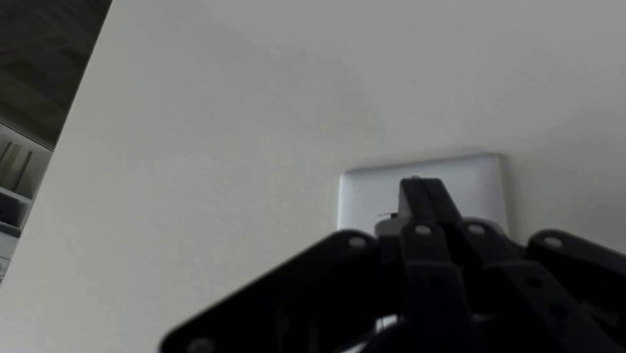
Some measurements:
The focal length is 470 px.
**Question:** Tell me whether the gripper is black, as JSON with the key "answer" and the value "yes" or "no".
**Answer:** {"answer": "yes"}

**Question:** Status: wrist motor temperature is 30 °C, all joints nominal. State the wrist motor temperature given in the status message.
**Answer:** 30 °C

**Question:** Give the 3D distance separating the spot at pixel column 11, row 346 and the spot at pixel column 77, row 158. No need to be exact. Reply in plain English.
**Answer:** It comes to 116 mm.

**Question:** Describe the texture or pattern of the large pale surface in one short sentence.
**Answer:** It is plain, with only faint mottling.

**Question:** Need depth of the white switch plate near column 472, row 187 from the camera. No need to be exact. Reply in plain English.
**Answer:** Maybe 205 mm.

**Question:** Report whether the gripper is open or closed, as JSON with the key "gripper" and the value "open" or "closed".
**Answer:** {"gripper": "closed"}

